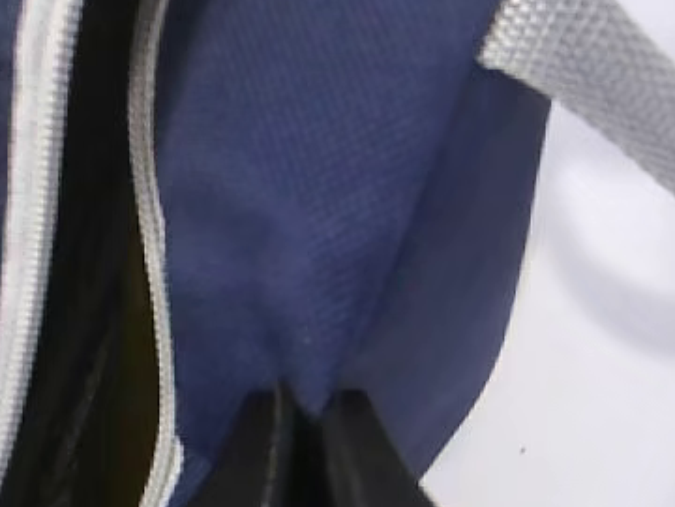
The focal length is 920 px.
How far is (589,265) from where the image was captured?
0.337m

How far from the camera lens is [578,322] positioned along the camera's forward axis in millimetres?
330

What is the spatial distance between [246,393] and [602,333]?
23.7 cm

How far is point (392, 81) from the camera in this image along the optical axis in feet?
0.367

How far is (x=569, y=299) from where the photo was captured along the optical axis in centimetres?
33.3

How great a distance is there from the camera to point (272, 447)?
3.89 inches

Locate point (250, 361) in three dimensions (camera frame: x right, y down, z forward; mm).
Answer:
(-11, 14, 117)

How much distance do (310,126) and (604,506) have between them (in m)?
0.237

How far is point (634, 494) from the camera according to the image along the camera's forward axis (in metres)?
0.308

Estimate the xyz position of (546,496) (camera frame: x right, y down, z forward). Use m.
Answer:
(0.070, 0.082, 0.312)

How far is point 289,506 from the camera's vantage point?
98mm

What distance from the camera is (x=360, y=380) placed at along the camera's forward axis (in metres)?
0.122

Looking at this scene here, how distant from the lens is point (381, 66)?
11.2 centimetres

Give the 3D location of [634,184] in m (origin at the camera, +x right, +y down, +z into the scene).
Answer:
(0.110, -0.025, 0.345)
